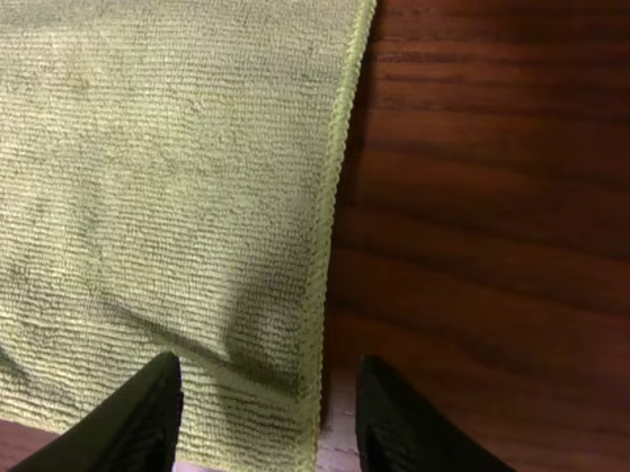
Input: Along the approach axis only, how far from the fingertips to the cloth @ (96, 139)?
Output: about 3 inches
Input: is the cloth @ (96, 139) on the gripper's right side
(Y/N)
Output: N
